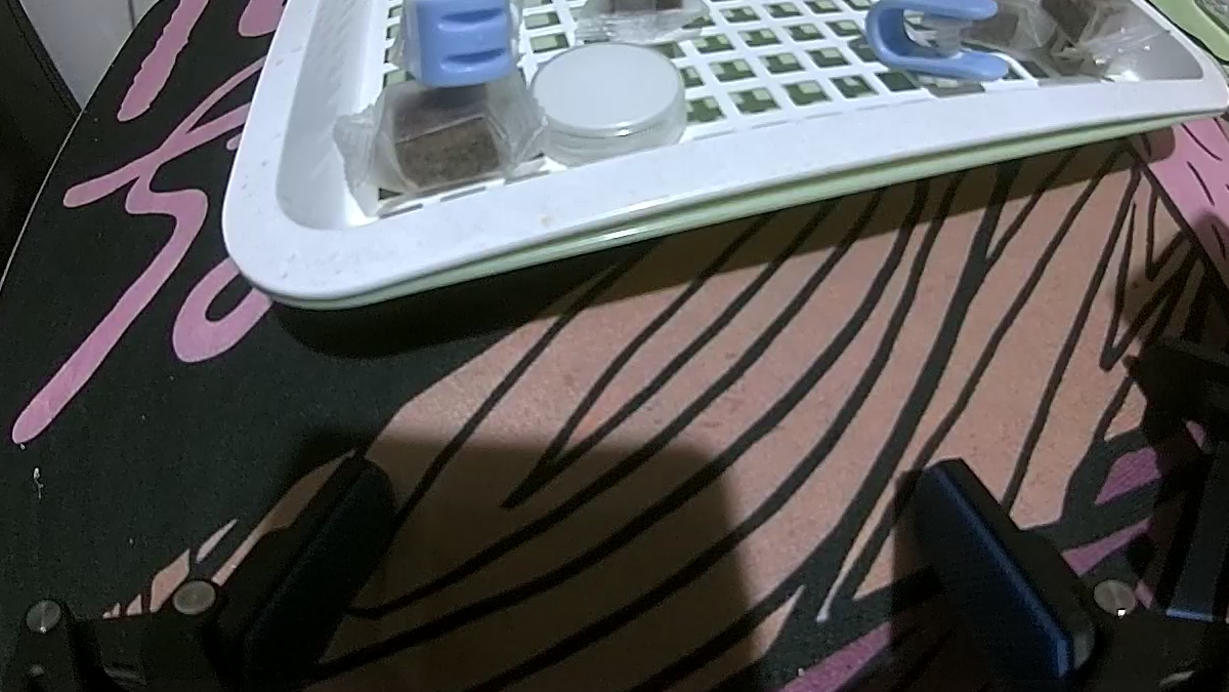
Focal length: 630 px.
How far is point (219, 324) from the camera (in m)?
0.134
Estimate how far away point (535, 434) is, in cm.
12.1
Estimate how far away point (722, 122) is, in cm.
15.7
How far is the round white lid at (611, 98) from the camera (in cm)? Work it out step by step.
Actual size ~ 3.5 cm
Edge pixels: (541, 114), (683, 82)
Size in pixels = sqrt((683 - 541)**2 + (114 - 82)**2) = 146 px
Distance = focal length * actual size / size in pixels = 630 * 3.5 / 146 = 15.1 cm
